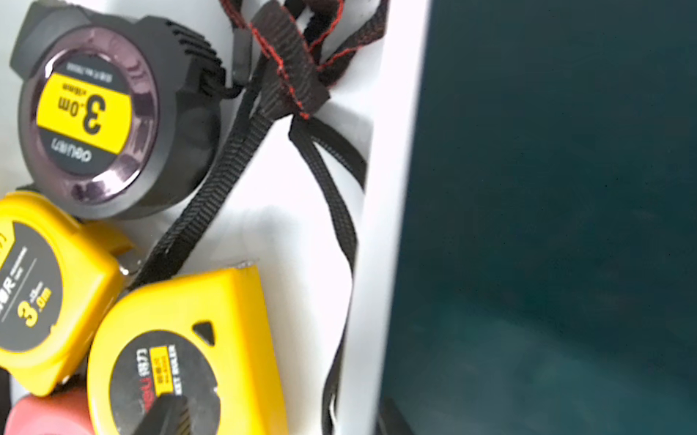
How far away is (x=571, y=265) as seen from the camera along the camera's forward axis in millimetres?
144

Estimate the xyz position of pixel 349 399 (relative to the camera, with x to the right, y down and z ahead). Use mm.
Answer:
(-1, 27, 85)

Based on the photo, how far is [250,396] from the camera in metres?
0.128

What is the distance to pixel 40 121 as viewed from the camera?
0.414ft

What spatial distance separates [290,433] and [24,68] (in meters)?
0.127

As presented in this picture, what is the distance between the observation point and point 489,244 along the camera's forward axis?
14.8cm

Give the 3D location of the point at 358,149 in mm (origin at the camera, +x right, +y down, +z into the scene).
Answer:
(2, -19, 141)

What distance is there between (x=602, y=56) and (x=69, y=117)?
145 mm

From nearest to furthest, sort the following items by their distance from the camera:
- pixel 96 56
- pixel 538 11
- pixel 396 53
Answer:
pixel 396 53 → pixel 96 56 → pixel 538 11

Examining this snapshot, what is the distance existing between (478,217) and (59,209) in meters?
0.119

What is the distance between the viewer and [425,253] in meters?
0.152

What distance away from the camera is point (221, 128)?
0.469 ft

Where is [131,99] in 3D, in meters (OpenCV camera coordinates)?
(-0.059, -0.029, 0.122)

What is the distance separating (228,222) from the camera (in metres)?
0.148

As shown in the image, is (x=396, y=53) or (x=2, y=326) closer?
(x=396, y=53)

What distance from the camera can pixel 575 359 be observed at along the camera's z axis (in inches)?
5.72

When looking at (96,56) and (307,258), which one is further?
(307,258)

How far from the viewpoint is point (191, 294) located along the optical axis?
0.420ft

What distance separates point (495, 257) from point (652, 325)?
1.46 inches

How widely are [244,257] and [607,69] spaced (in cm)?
10.9

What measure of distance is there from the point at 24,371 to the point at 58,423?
0.018 metres

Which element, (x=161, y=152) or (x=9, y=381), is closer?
(x=161, y=152)

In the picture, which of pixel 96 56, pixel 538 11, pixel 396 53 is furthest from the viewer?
pixel 538 11
